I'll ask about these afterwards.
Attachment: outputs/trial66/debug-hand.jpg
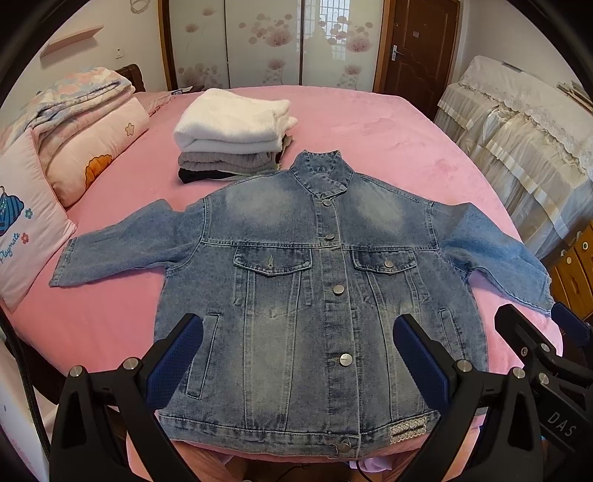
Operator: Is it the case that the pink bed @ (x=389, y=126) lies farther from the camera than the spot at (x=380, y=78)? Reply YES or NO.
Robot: NO
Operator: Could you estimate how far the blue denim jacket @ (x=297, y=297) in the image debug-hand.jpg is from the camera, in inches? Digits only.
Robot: 13.0
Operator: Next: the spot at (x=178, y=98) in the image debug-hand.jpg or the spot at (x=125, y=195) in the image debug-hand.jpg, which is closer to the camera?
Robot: spot at (x=125, y=195) in the image debug-hand.jpg
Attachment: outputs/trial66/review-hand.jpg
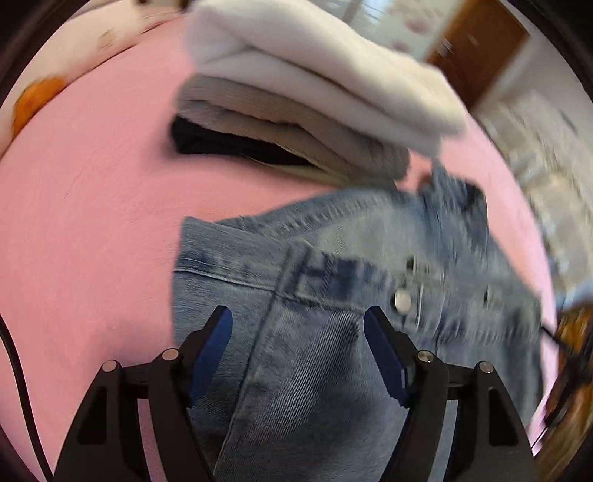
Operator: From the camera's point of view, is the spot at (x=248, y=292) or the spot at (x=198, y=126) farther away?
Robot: spot at (x=198, y=126)
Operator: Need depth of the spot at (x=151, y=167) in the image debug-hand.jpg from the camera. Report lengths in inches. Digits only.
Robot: 23.5
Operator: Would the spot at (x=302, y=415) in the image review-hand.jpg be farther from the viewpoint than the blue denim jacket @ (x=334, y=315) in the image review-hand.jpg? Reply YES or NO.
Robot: NO
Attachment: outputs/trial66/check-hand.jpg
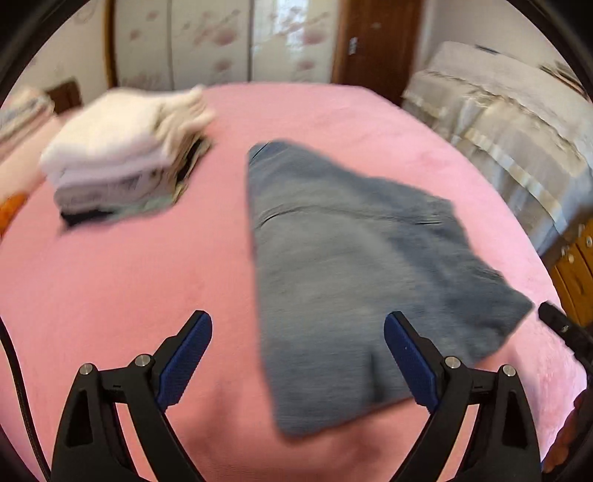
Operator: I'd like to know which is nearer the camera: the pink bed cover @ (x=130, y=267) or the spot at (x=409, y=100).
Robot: pink bed cover @ (x=130, y=267)
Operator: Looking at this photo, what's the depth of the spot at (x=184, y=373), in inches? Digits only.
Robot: 2.9
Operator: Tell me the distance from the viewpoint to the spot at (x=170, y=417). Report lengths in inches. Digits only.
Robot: 5.7
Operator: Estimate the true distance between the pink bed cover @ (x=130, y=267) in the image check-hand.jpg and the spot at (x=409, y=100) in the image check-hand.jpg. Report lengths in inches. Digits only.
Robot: 76.8
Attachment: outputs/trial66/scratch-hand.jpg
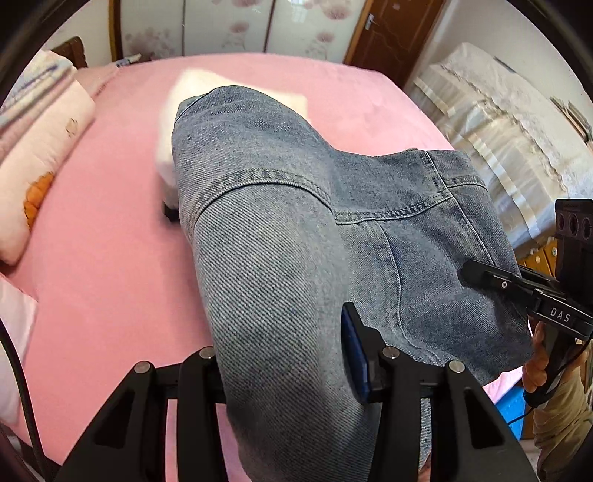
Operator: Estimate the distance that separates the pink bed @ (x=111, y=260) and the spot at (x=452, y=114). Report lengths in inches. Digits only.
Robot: 72.5
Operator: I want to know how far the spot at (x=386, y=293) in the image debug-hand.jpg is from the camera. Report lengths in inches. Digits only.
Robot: 13.1
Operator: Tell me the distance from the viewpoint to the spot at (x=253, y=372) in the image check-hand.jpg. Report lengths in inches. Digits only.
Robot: 7.1
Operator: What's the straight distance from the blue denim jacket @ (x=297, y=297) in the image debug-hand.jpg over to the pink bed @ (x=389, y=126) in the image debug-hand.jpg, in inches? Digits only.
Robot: 33.3
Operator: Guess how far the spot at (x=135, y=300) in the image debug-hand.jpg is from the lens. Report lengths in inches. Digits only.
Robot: 12.6
